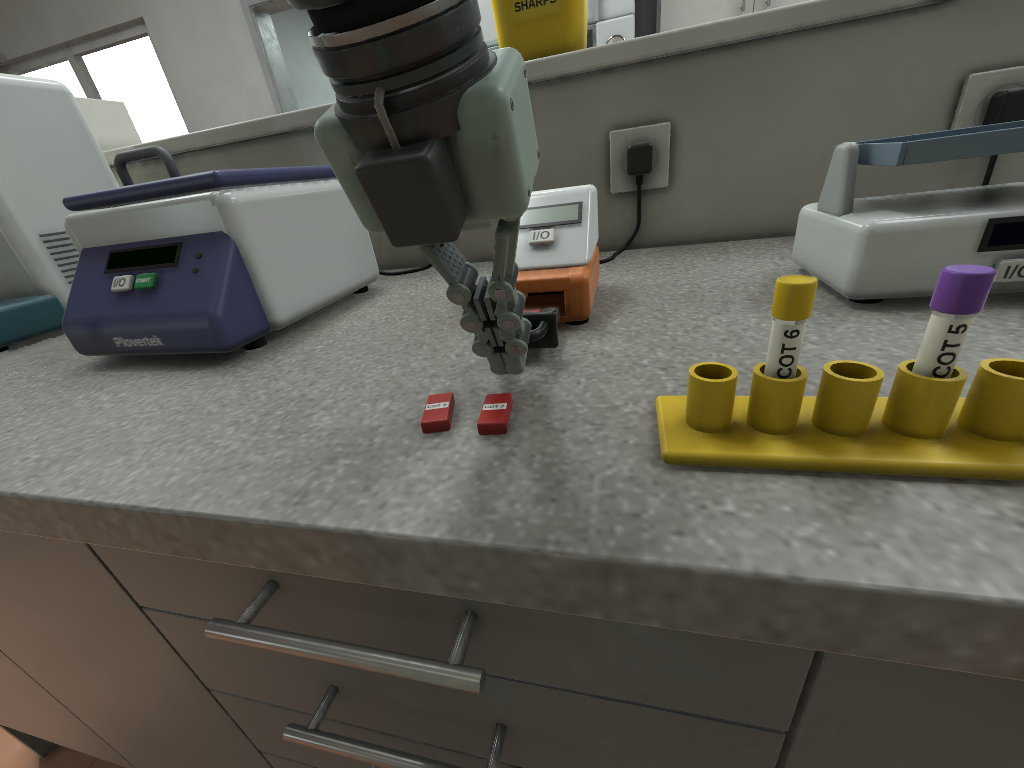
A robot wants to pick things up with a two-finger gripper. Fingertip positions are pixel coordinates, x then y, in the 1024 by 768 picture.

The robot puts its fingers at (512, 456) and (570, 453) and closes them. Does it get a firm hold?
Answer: No

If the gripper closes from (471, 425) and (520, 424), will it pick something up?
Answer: Yes

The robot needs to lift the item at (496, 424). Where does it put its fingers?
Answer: [[465, 419], [527, 414]]

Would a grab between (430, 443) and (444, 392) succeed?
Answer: Yes

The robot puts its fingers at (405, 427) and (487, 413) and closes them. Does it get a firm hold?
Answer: No

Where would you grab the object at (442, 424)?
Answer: [[411, 418], [468, 411]]

